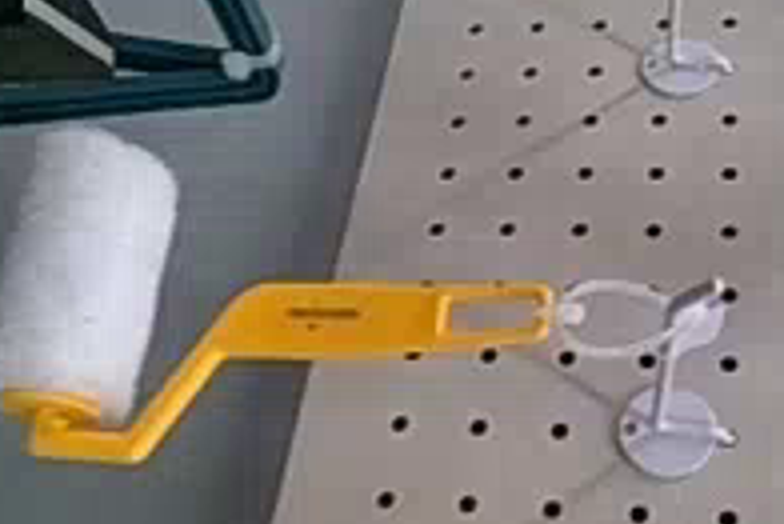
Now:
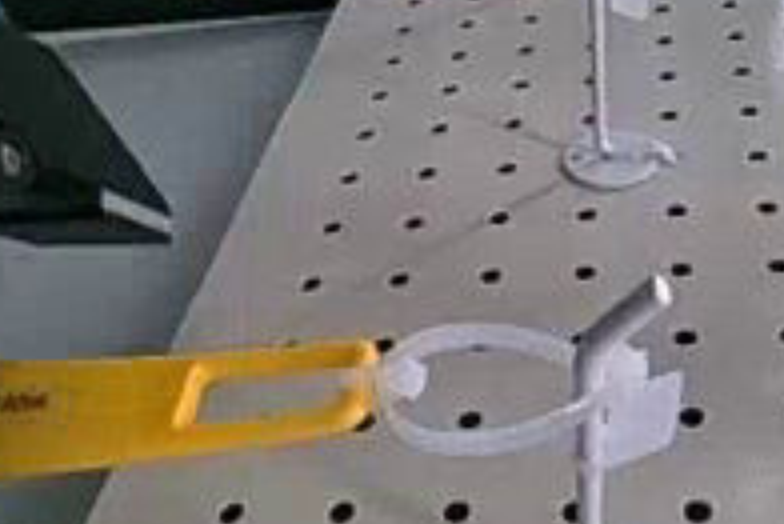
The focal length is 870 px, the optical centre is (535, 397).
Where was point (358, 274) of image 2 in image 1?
[482, 165]
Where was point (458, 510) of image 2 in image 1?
[567, 356]
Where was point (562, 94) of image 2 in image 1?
out of view
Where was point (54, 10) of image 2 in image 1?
out of view
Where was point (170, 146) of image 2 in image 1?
[293, 12]
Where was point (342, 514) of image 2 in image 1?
[488, 356]
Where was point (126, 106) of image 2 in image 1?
out of view
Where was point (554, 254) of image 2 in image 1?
[633, 155]
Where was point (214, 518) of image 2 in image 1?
[401, 356]
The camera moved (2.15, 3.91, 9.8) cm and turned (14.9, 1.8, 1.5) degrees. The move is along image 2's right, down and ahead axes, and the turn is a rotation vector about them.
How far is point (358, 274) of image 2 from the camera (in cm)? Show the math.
In image 1: (482, 165)
Lens distortion: small
Corrected for the turn = (482, 165) rotated by (-14.9, -1.8, -1.5) degrees = (454, 398)
Shift in y = 398 - 274 = 124 px
Pixels from centre = 398 - 397 = 1 px
Depth = (focal length × move down - pixels from centre × move ahead) / shift = (870 × 3.91 - 1 × 9.8) / 124 = (3401.7 - 9.8) / 124 = 3391.9 / 124 = 27.4 cm
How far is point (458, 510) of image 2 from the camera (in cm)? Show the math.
In image 1: (567, 356)
Lens distortion: small
Corrected for the turn = (567, 356) rotated by (-14.9, -1.8, -1.5) degrees = (542, 585)
Shift in x = 542 - 458 = 84 px
Pixels from centre = 542 - 535 = 7 px
Depth = (focal length × move right - pixels from centre × move ahead) / shift = (870 × 2.15 - 7 × 9.8) / 84 = (1870.5 - 68.6) / 84 = 1801.9 / 84 = 21.5 cm
